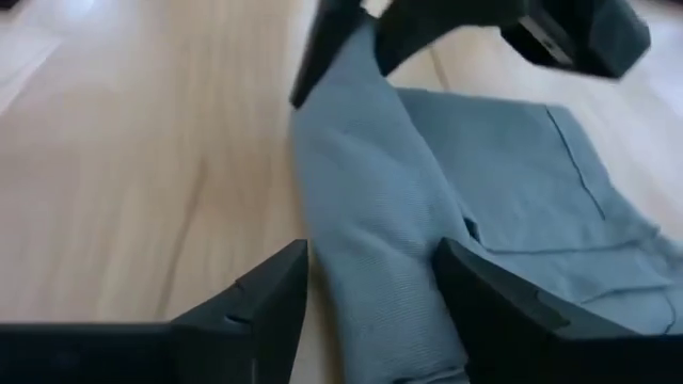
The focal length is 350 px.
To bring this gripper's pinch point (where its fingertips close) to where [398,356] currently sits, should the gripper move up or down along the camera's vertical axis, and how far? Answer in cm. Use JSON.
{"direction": "down", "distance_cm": 2.4}

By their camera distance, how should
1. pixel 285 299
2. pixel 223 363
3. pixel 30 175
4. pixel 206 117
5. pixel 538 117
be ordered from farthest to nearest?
1. pixel 538 117
2. pixel 206 117
3. pixel 30 175
4. pixel 285 299
5. pixel 223 363

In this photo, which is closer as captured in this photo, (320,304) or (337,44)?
(320,304)

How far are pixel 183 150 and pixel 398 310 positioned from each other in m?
0.087

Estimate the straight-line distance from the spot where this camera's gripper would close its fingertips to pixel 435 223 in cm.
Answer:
2.1

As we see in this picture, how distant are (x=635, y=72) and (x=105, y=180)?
1.078 ft

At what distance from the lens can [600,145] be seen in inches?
7.14

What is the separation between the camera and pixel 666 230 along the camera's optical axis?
154 mm

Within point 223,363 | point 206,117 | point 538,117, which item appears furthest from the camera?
point 538,117

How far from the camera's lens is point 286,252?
92mm

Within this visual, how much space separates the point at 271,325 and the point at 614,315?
12.6 centimetres

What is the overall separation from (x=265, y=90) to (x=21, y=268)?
0.320 ft

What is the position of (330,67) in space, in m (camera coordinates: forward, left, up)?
(0.136, 0.005, 0.050)

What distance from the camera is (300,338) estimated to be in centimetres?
9.4

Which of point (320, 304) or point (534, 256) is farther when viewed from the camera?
point (534, 256)

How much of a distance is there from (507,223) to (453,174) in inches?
1.15

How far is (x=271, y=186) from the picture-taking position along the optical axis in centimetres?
11.8

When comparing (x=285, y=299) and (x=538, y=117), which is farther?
(x=538, y=117)

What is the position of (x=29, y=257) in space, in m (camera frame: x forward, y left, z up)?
(0.087, 0.079, -0.016)

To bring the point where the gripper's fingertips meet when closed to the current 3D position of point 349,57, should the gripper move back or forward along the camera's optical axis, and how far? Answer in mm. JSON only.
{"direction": "forward", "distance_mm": 25}

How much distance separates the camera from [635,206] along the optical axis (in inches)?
6.22

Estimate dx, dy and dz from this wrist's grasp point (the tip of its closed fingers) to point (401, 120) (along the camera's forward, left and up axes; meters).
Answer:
(0.017, -0.011, 0.045)

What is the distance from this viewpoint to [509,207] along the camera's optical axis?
143 millimetres

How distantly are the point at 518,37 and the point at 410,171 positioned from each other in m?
0.091

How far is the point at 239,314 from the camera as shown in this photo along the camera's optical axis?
60 millimetres

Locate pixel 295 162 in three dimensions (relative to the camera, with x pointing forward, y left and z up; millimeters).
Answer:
(127, 18, 11)

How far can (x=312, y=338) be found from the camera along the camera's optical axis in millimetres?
95
